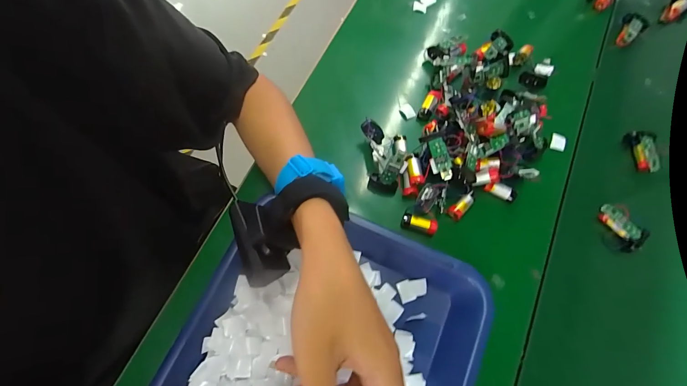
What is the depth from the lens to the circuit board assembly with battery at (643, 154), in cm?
39.3
